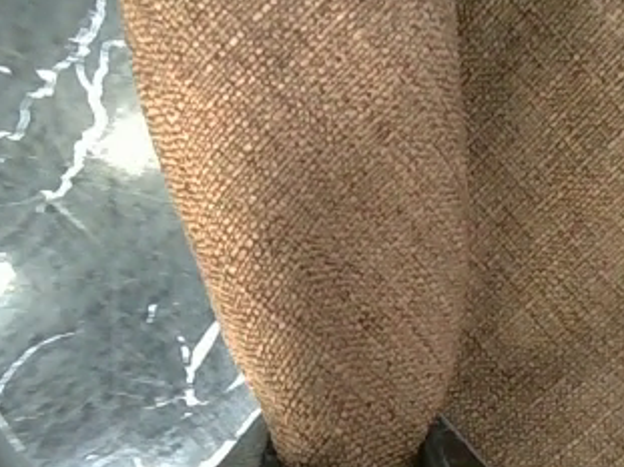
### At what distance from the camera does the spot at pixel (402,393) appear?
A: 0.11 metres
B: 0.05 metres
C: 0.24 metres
A

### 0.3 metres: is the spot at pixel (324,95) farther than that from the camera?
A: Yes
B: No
B

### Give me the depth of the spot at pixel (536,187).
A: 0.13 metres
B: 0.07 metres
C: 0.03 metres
A

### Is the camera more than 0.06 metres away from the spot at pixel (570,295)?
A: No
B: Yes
B

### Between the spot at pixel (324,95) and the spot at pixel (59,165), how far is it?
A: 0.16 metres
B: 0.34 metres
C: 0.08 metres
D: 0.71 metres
C

